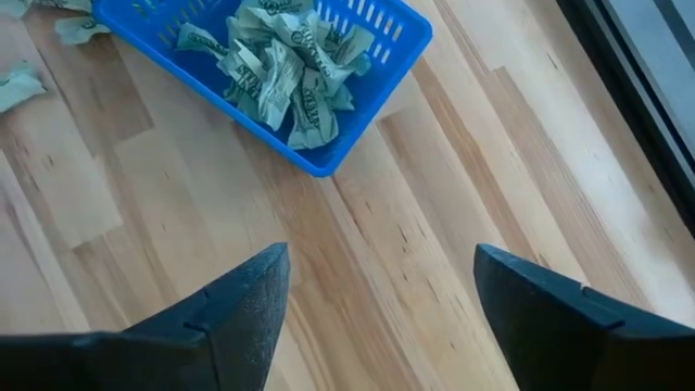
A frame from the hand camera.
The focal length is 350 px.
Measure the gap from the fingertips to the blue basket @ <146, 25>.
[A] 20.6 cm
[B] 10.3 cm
A
